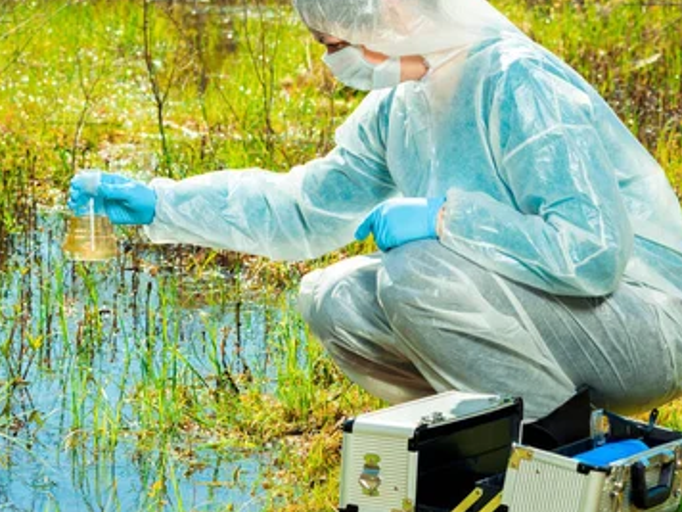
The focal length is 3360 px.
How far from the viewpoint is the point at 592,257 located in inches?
257

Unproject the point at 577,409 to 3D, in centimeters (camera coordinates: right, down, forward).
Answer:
(47, 30, 665)

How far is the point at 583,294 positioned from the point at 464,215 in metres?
0.29

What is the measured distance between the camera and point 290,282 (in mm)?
11135

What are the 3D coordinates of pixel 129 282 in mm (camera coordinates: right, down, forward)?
(-709, 90, 11249)

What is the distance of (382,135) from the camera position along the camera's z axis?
7615 mm

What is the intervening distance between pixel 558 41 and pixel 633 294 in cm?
1016

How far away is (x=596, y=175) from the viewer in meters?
6.56

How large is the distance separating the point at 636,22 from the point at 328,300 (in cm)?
1059

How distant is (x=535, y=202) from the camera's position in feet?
22.0

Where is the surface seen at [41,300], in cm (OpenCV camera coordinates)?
(-94, 14, 1055)

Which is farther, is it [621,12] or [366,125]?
[621,12]

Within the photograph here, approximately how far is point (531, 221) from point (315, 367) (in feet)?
9.13

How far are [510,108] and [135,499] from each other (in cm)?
166

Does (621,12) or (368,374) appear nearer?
(368,374)

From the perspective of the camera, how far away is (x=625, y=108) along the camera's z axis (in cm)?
1502

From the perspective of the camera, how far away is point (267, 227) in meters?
7.78

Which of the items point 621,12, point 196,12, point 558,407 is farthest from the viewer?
point 196,12

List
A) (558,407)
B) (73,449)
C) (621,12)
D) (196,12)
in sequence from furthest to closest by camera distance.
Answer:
(196,12), (621,12), (73,449), (558,407)

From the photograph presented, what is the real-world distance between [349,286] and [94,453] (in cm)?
126

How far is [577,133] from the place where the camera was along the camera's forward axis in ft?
21.6

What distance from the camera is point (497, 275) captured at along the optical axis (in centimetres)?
683
